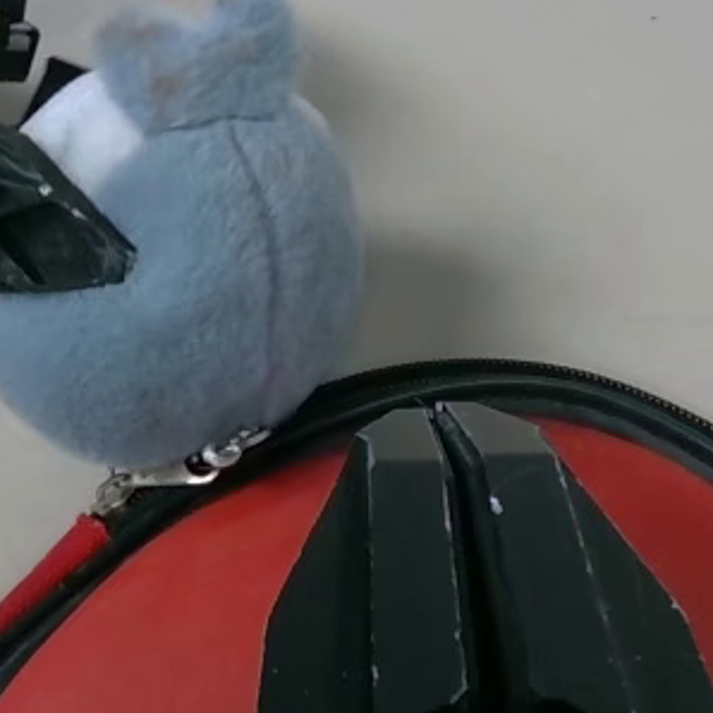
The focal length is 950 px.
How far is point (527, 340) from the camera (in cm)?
21.6
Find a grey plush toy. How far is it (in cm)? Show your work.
Position in the image: (180, 259)
Edges: (94, 68), (224, 440)
Size in pixels = sqrt((224 - 94)**2 + (440 - 68)**2) = 394 px
True size ~ 7.0 cm
Depth = focal length * true size / size in pixels = 950 * 7.0 / 394 = 16.9 cm
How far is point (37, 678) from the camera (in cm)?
16.0
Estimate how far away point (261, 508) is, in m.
0.174
